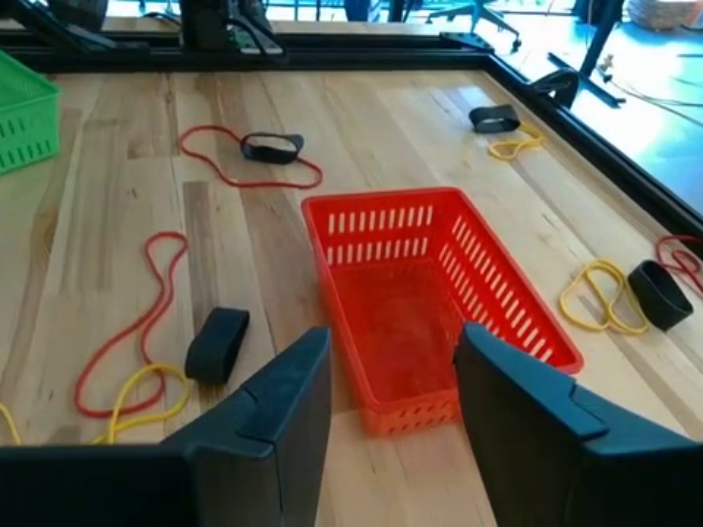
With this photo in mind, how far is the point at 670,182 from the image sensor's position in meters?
2.250

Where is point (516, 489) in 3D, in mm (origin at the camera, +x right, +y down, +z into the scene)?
(26, 35, 73)

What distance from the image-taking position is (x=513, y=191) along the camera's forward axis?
440mm

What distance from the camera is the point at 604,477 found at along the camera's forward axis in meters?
0.052

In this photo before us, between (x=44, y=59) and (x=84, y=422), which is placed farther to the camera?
(x=44, y=59)

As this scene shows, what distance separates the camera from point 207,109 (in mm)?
490

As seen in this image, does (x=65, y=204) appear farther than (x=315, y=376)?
Yes

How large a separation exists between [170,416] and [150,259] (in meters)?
0.121

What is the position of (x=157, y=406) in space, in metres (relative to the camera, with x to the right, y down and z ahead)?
(-0.102, 0.075, 0.249)

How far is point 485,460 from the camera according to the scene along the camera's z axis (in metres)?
0.085

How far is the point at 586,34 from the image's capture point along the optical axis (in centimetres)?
363.7

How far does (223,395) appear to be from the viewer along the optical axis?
0.258 m

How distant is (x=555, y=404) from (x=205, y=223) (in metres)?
0.328

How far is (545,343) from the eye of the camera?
0.250 metres

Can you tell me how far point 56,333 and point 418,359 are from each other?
0.213 m

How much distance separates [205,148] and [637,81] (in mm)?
3642

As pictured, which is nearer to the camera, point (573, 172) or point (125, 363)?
point (125, 363)

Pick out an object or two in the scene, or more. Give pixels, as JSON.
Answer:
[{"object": "black band", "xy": [217, 344]}]
